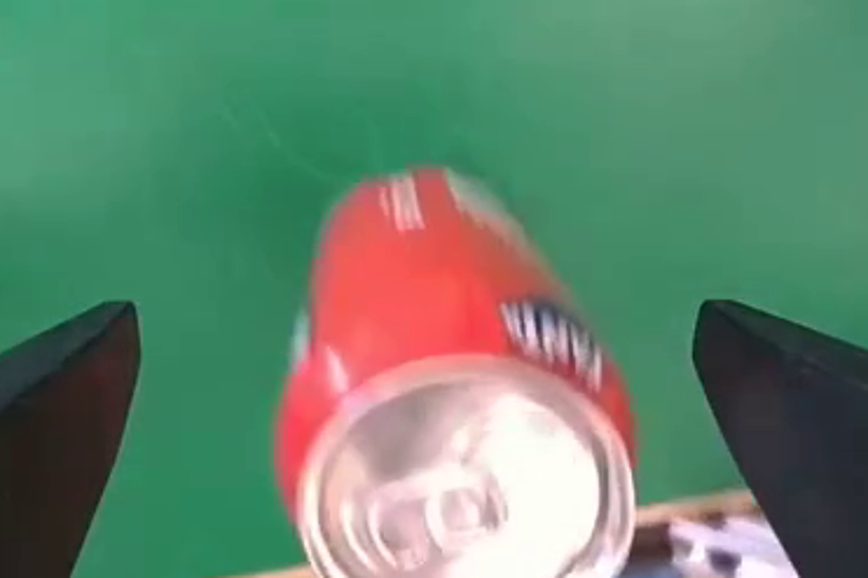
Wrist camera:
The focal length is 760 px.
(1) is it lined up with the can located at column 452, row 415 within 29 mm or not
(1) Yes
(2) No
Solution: (1)
